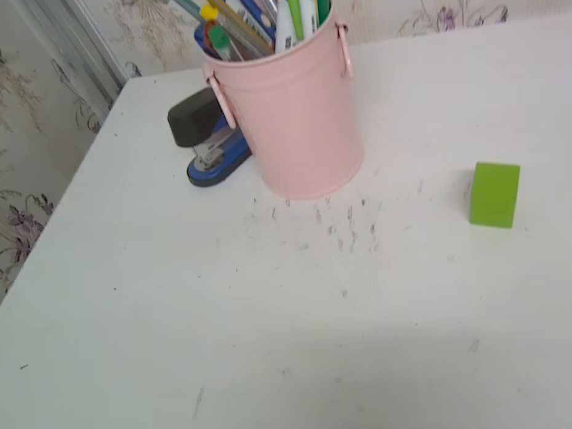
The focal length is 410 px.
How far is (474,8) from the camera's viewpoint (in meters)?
0.440

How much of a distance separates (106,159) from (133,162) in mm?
32

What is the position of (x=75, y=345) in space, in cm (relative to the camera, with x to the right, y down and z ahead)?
(-14.1, 8.8, 32.5)

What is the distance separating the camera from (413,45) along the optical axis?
439 millimetres

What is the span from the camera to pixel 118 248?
1.233 feet

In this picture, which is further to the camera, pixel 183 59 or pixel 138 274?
pixel 183 59

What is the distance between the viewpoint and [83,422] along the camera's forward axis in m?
0.283

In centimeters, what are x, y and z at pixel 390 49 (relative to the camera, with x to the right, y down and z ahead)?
(11.5, -16.6, 44.6)

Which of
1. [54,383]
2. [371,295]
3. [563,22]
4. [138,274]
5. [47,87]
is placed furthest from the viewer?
[47,87]

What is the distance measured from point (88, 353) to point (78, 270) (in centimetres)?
7.8

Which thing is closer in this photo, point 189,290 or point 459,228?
point 459,228

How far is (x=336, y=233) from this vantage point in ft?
1.019

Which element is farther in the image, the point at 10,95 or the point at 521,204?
the point at 10,95

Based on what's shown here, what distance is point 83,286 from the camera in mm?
360

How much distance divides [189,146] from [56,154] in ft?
0.762

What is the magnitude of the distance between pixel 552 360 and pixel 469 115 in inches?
8.52

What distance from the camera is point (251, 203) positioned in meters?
0.360

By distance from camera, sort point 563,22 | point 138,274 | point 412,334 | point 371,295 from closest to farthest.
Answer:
1. point 412,334
2. point 371,295
3. point 138,274
4. point 563,22

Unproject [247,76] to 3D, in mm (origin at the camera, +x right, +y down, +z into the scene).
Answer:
(-19, -78, 272)

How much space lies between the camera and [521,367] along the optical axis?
0.673ft

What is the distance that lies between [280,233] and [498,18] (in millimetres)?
346

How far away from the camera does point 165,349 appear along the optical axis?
0.297 m

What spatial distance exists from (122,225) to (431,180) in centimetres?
26.2
